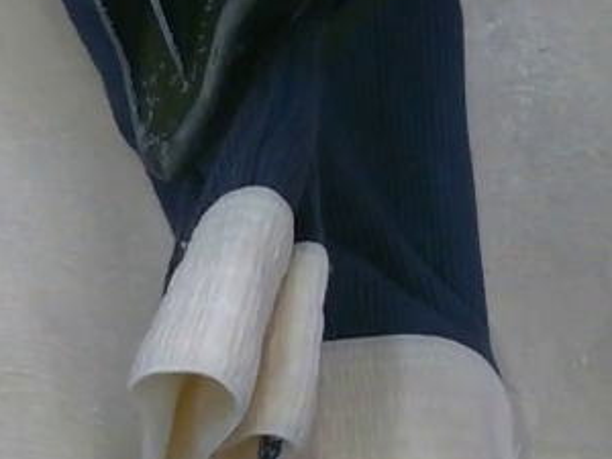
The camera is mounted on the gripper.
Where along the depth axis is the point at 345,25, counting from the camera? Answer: Estimated at 172 millimeters.
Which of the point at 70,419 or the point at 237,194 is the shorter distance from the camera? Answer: That's the point at 237,194.
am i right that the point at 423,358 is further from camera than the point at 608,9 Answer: no
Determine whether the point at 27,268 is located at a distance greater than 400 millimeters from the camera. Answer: no
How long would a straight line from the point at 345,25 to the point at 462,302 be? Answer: Roughly 73 millimeters.
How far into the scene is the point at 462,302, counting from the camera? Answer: Its depth is about 211 millimeters.
